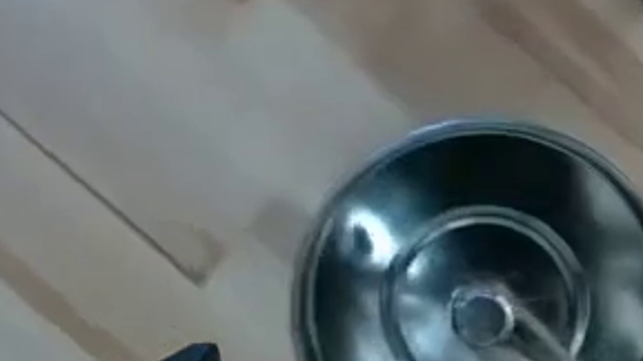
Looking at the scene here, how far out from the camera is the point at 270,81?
236 millimetres

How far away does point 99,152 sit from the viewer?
9.83 inches

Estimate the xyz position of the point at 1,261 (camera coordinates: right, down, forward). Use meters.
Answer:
(-0.106, 0.028, 0.259)

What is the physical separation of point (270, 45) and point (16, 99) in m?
0.086

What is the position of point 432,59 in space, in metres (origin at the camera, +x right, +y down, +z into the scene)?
(0.035, -0.037, 0.224)

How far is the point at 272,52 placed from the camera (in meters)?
0.235

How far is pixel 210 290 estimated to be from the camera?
0.799 feet

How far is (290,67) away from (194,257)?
69mm

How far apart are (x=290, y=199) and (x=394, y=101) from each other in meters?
0.045

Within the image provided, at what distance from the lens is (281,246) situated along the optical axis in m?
0.237

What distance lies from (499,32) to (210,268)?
11.9 centimetres

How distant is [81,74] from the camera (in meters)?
0.250

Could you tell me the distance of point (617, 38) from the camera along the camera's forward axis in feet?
0.692

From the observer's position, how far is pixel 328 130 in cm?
23.2

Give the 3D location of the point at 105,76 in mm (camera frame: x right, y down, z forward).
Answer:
(-67, -32, 248)

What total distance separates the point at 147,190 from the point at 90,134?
0.084ft

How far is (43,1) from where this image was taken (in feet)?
0.824

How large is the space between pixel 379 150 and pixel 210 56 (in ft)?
0.198
